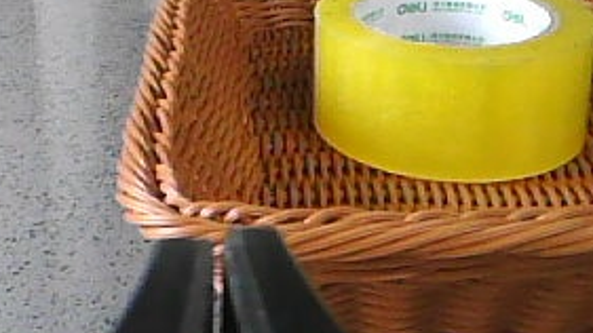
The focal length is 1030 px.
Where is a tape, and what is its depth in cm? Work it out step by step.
Location: (454, 76)
Opposite edges: (315, 77), (589, 77)
Size in the image = 589 - 315 = 274 px
Physical size ≈ 10.6 cm
Depth = focal length * physical size / size in the image = 1030 * 10.6 / 274 = 39.8 cm
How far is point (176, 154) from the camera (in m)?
0.32
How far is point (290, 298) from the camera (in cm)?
9.3
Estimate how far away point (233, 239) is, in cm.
10.8
